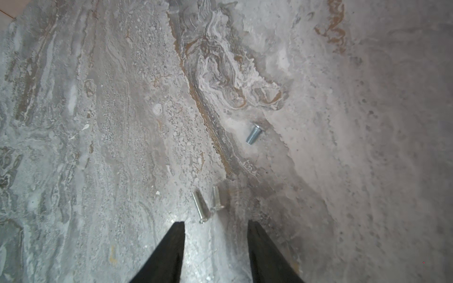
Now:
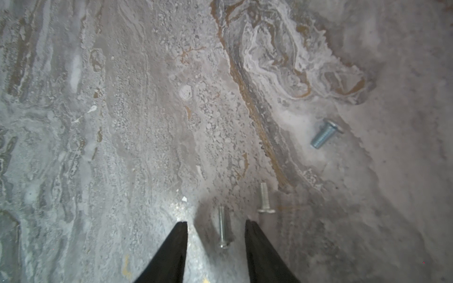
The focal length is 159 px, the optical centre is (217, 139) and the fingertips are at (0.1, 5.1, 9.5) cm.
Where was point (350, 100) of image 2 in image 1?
[272, 107]
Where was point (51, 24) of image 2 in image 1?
[53, 62]
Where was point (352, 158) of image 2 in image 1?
[276, 149]
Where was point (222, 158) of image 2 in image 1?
[185, 158]
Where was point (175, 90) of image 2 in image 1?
[150, 108]
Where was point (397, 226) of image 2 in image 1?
[308, 196]
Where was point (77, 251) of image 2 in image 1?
[71, 247]
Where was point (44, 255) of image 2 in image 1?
[43, 254]
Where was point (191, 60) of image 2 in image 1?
[161, 84]
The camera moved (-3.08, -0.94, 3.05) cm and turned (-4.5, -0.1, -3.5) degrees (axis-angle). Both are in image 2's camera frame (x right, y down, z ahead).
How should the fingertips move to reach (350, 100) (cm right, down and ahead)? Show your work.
In image 1: (272, 107)
Lens distortion: small
Corrected for the turn = (272, 107) rotated by (4.5, 0.1, 3.5) degrees = (276, 97)
Parallax in x = 276 - 350 = -74 px
Pixels from centre = 276 - 217 = 59 px
Depth = (focal length * move right - pixels from centre * move ahead) / parallax = (159 * (-3.08) - 59 * 3.05) / (-74) = (-489.72 - 179.95) / (-74) = -669.67 / (-74) = 9.0 cm
Right of the camera ≈ 7.7 cm
Down from the camera ≈ -2.1 cm
Offset = (right, down, depth) - fingertips = (7.7, -2.1, 9.0) - (0.1, 5.1, 9.5) = (7.6, -7.2, -0.5) cm
Is that point where the fingertips would close? no
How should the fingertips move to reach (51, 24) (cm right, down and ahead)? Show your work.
In image 1: (53, 62)
Lens distortion: small, but non-square pixels can throw off triangulation
Depth by eye ≈ 16.0 cm
Right of the camera ≈ -16.8 cm
Down from the camera ≈ -10.9 cm
Offset = (right, down, depth) - fingertips = (-16.8, -10.9, 16.0) - (0.1, 5.1, 9.5) = (-16.9, -16.0, 6.5) cm
Is that point where the fingertips would close? no
